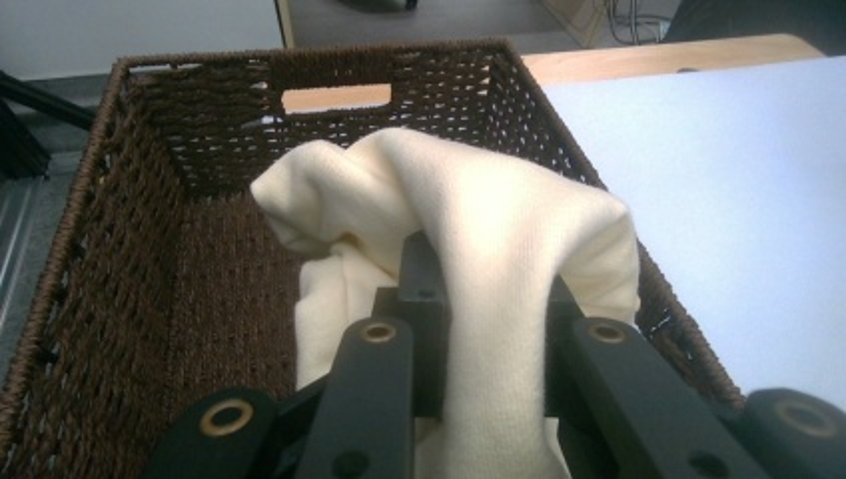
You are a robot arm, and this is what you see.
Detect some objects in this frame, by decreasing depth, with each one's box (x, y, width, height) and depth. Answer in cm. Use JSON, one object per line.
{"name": "white paper sheet", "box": [545, 58, 301, 351], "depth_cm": 41.7}
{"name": "brown wicker basket", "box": [0, 40, 742, 437], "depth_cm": 27.8}

